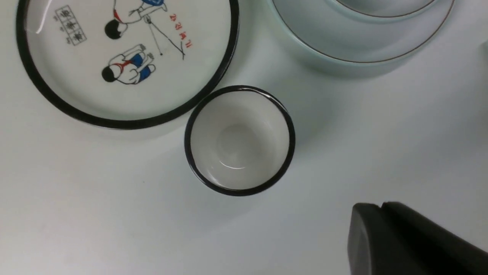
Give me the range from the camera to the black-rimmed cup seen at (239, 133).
Somewhere near 304 mm.

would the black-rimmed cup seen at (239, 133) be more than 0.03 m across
yep

